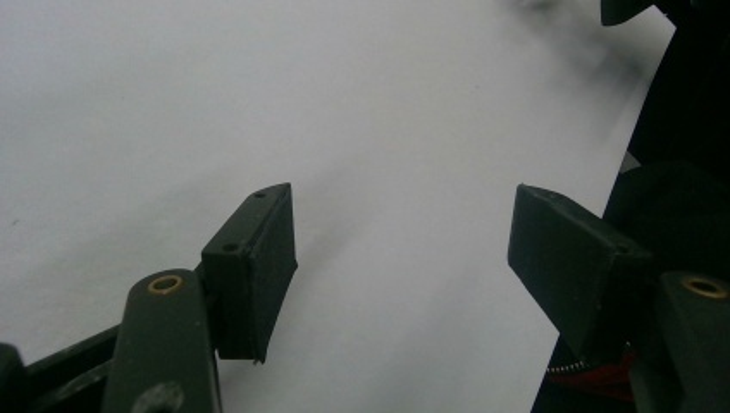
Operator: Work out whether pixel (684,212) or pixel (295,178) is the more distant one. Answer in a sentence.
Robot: My answer is pixel (684,212).
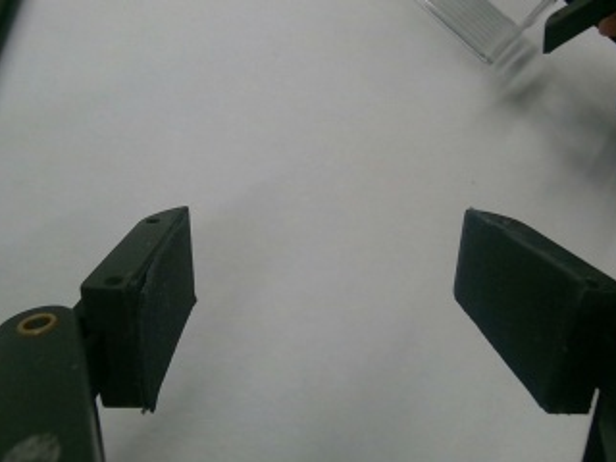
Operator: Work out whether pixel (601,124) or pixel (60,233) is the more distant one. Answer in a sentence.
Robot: My answer is pixel (601,124).
